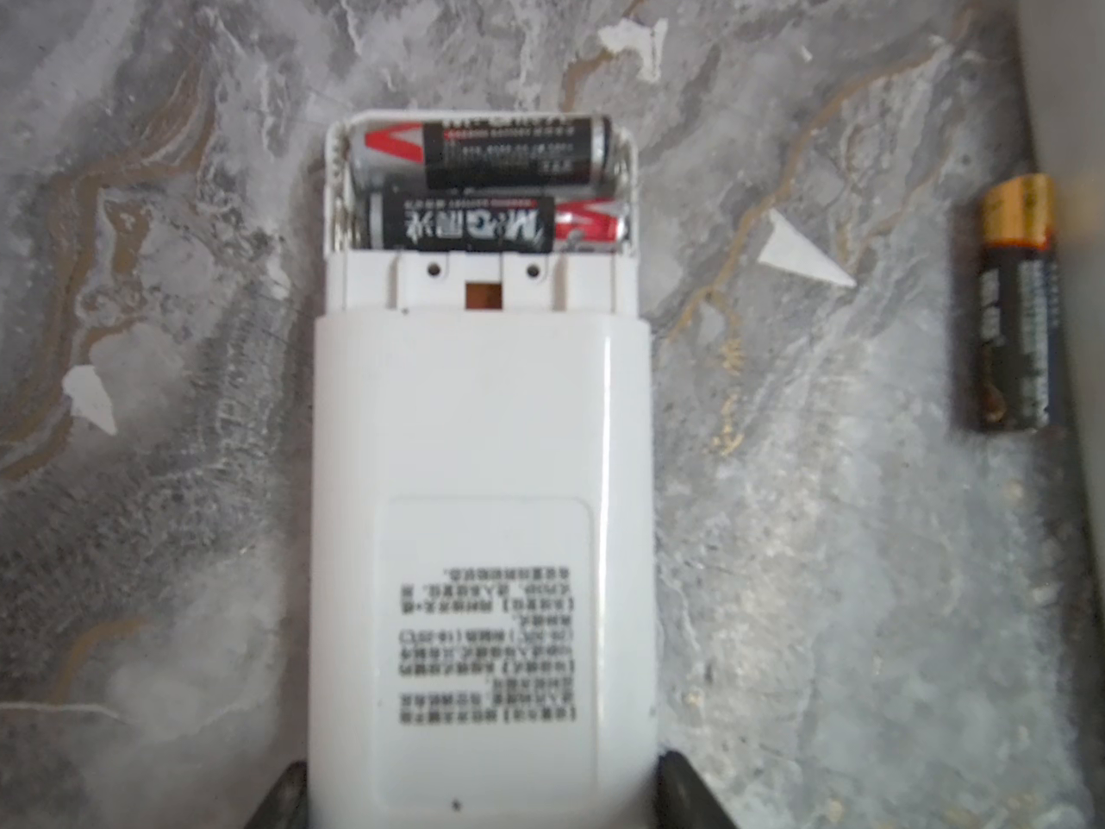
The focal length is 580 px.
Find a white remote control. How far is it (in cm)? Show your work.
Pixel: (478, 480)
Endpoints: (311, 535), (653, 535)
Size in pixels = 653 - 311 = 342 px
True size ≈ 5.2 cm
Depth = focal length · true size / size in pixels = 580 · 5.2 / 342 = 8.8 cm
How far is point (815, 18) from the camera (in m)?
0.114
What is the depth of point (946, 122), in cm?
11.3
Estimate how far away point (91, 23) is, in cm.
10.8
